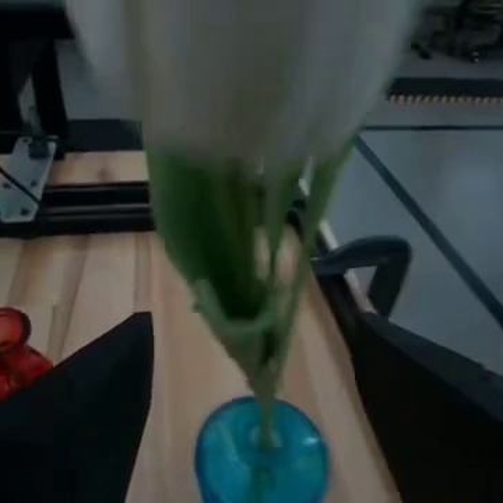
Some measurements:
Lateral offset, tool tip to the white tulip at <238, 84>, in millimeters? Left 6 mm
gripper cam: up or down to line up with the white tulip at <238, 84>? Up
